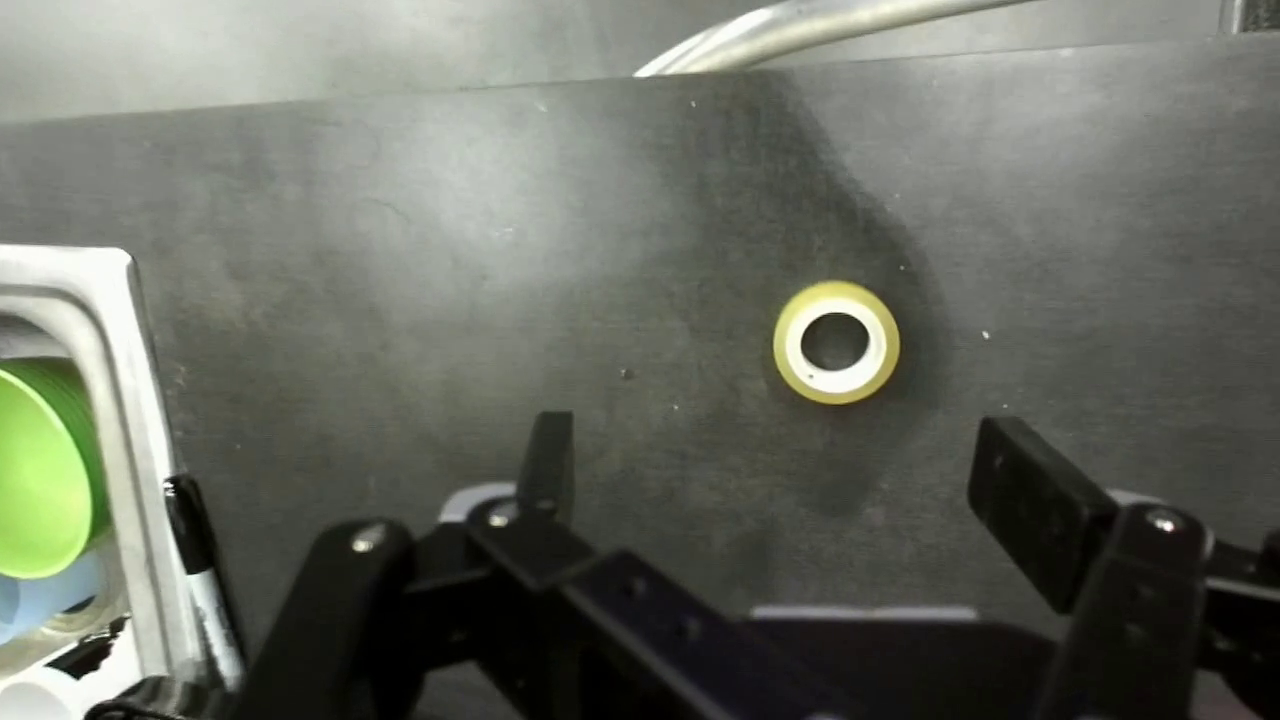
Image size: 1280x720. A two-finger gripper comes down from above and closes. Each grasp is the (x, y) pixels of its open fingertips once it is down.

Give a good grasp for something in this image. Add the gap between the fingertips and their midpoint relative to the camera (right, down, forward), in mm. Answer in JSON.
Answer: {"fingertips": [[749, 359], [923, 321]], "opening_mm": 67, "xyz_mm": [75, -7, 284]}

